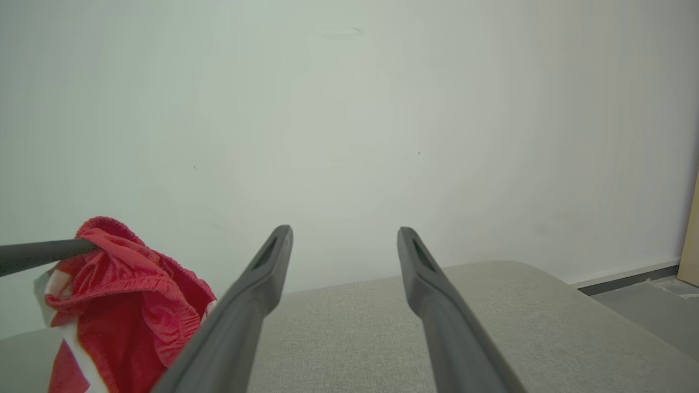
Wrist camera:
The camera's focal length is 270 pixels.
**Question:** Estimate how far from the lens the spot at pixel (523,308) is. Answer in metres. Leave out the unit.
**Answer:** 0.331

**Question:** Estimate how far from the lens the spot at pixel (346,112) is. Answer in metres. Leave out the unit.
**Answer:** 0.644

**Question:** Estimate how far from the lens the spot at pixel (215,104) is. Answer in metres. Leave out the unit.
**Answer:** 0.619

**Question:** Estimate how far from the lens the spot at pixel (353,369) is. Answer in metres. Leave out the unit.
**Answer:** 0.278

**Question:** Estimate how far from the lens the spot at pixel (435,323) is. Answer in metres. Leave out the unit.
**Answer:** 0.073

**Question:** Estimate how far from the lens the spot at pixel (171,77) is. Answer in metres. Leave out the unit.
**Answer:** 0.599

